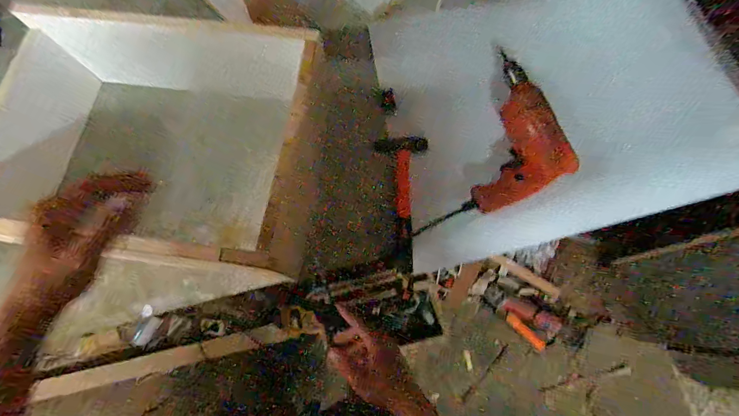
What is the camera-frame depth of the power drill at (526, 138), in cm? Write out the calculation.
Edges: (500, 46), (467, 207)
Physical span parallel to the image plane ≈ 26.9 cm
Span in pixels = √((500 − 467)² + (207 − 46)²) = 164 px
Focal length ≈ 360 px
Depth = focal length × physical span / span in pixels = 360 × 26.9 / 164 = 59.0 cm
